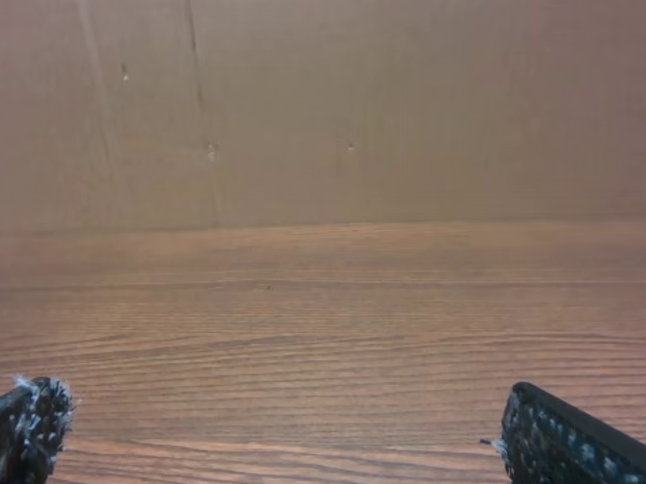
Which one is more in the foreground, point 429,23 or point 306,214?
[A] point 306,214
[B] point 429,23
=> [B]
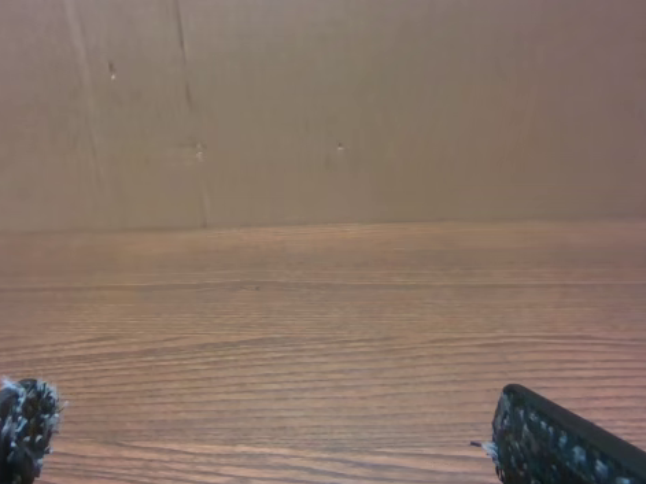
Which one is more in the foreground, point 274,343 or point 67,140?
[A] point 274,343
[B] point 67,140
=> [A]
